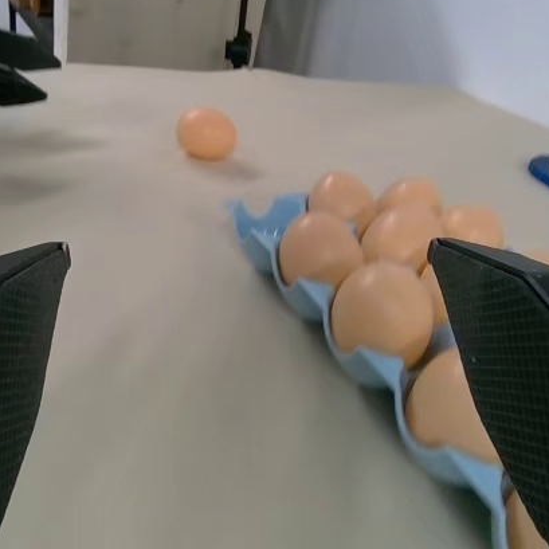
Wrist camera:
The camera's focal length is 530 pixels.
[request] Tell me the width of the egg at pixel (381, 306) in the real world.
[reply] 4.0 cm.
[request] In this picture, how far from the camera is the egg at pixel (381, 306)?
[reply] 22.2 cm.
